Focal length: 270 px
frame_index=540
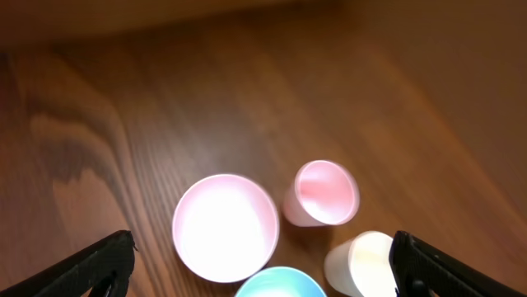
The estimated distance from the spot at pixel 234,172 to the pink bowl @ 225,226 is 77mm.
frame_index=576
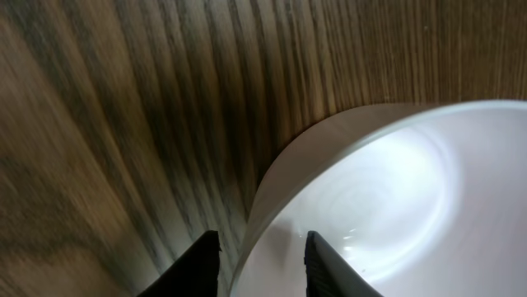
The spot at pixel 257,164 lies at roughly 111mm from the camera.
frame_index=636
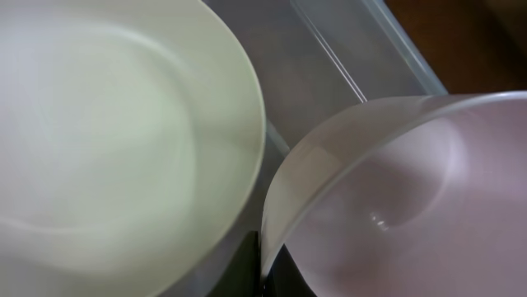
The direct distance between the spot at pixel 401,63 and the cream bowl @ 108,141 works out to 357mm.
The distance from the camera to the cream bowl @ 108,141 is 188mm.
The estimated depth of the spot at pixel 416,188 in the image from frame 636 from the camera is 128mm.
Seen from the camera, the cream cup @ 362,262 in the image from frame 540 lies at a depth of 289mm.
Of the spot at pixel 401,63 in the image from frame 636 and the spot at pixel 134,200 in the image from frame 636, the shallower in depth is the spot at pixel 134,200 in the image from frame 636.
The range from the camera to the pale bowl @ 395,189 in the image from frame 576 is 113mm.
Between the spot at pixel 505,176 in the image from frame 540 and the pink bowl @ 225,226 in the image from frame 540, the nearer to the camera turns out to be the pink bowl @ 225,226 in the image from frame 540.
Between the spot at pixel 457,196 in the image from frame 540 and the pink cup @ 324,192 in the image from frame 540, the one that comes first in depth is the pink cup @ 324,192 in the image from frame 540.
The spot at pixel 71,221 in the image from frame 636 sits 168mm from the camera.
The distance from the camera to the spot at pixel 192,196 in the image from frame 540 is 328mm.
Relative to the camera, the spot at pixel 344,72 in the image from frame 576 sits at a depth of 102mm.
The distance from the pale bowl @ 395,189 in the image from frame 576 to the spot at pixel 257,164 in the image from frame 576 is 59mm.
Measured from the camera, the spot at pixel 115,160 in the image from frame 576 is 102mm away.
